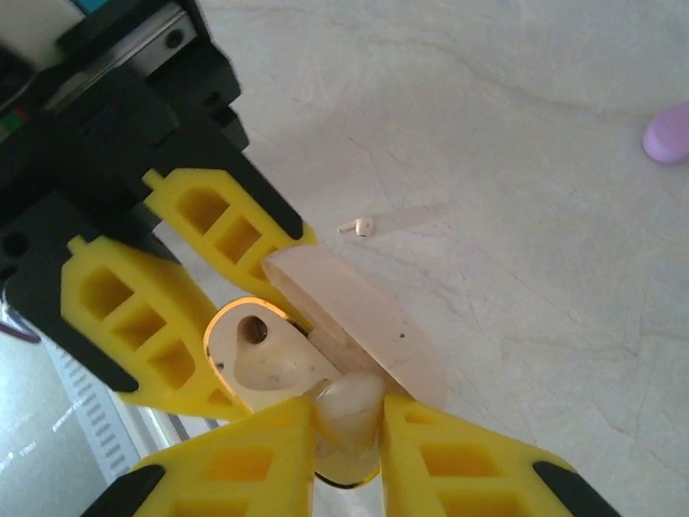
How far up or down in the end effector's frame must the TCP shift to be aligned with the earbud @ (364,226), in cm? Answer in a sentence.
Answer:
In the gripper's own frame, the vertical correction needed to align with the earbud @ (364,226) is 6.2 cm down.
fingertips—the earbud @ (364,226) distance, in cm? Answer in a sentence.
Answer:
Right now, the earbud @ (364,226) is 27.8 cm from the gripper tips.
